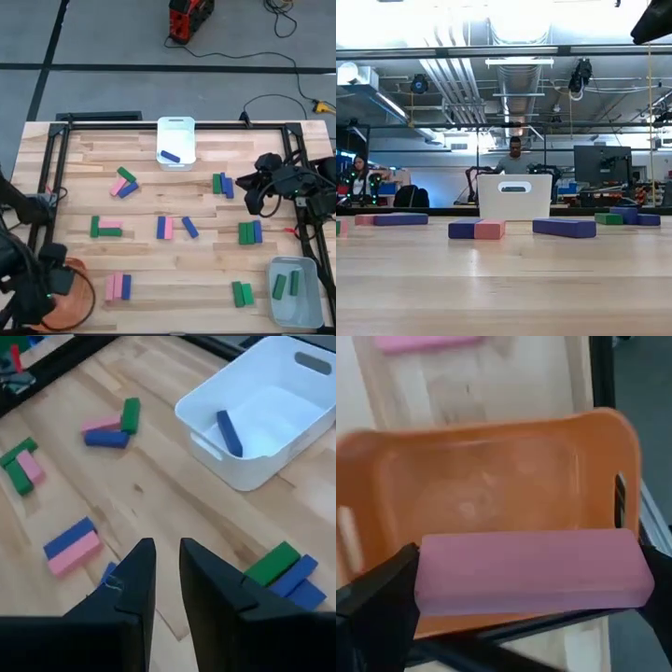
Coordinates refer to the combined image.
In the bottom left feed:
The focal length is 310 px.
Q1. Compute the distance between the fingertips and the white bin at column 267, row 406.
a. 84.8cm
b. 20.9cm
c. 42.1cm
d. 10.4cm
A1. c.

